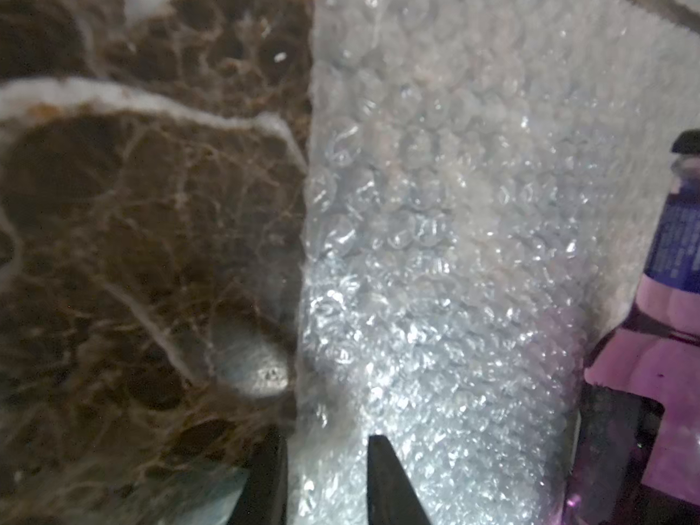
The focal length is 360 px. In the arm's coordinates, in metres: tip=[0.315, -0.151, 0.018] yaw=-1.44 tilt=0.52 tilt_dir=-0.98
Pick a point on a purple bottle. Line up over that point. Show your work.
Purple bottle: at (671, 464)
Where the gripper would land: (313, 438)
Error right in the image ~ 0.117 m
Error up in the image ~ -0.025 m
Image right, in the arm's axes = (cos(yaw), sin(yaw)) = (cos(-1.44), sin(-1.44)) = (0.130, -0.991)
Image up, in the arm's axes = (-sin(yaw), cos(yaw)) = (0.991, 0.130)
Move = error right * image right + error up * image up = 0.117 * (0.130, -0.991) + (-0.025) * (0.991, 0.130) = (-0.010, -0.119) m
Target = tip + move = (0.315, -0.151) + (-0.010, -0.119) = (0.305, -0.270) m
Length of the move = sqrt((-0.010)**2 + (-0.119)**2) = 0.119 m
Lined up already (within 0.02 m)? 0.119 >= 0.02, so no
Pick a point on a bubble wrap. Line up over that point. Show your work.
Bubble wrap: at (508, 97)
Where the gripper would land: (313, 438)
Error right in the image ~ 0.062 m
Error up in the image ~ 0.087 m
Image right, in the arm's axes = (cos(yaw), sin(yaw)) = (cos(-1.44), sin(-1.44)) = (0.130, -0.991)
Image up, in the arm's axes = (-sin(yaw), cos(yaw)) = (0.991, 0.130)
Move = error right * image right + error up * image up = 0.062 * (0.130, -0.991) + 0.087 * (0.991, 0.130) = (0.094, -0.050) m
Target = tip + move = (0.315, -0.151) + (0.094, -0.050) = (0.409, -0.201) m
Length of the move = sqrt(0.094**2 + (-0.050)**2) = 0.106 m
Lined up already (within 0.02 m)? 0.106 >= 0.02, so no
